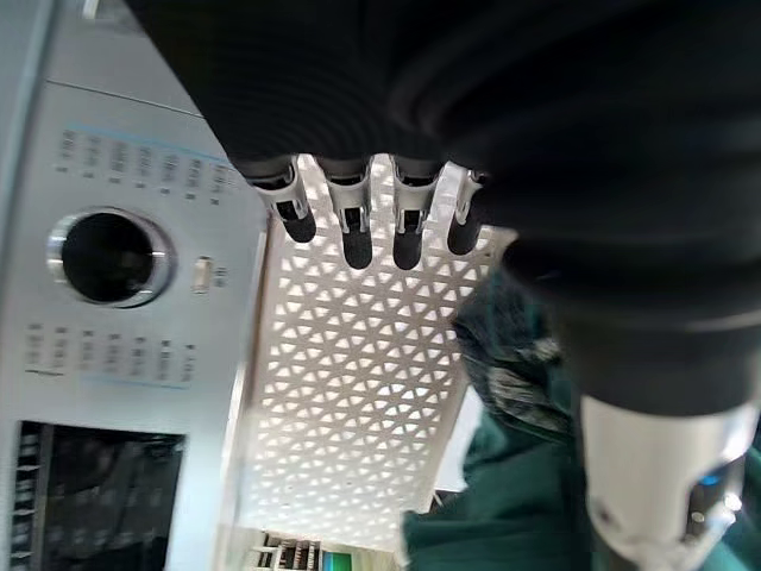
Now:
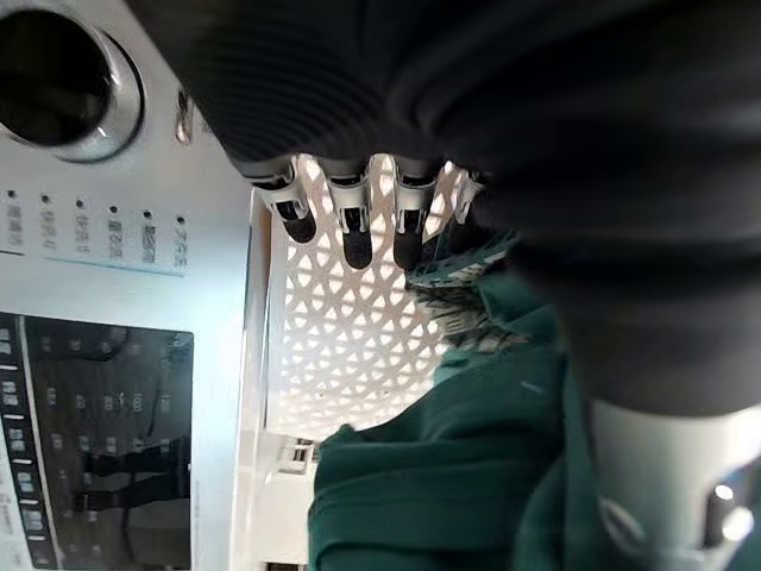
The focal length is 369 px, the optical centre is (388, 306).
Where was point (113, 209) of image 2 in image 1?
[140, 340]
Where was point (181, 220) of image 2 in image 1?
[191, 347]
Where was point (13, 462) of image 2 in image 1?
[14, 554]
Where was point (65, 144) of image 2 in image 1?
[118, 301]
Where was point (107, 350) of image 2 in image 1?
[114, 451]
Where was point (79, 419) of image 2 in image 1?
[79, 514]
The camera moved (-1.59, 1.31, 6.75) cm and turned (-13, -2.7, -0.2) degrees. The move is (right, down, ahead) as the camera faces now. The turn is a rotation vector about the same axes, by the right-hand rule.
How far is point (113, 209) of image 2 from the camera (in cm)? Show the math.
In image 1: (140, 340)
Lens distortion: small
Corrected for the turn = (140, 340) rotated by (13, 2.7, 0.2) degrees = (163, 255)
Shift in x = 163 - 113 = 50 px
Pixels from centre = 163 - 388 = -225 px
Depth = (focal length · move right - pixels from centre · move ahead) / shift = (369 · (-1.59) - (-225) · 6.75) / 50 = (-586.71 - (-1518.75)) / 50 = 932.04 / 50 = 18.6 cm
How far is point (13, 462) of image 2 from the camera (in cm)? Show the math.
In image 1: (14, 554)
Lens distortion: too large to triangulate
Depth by eye ≈ 22.1 cm
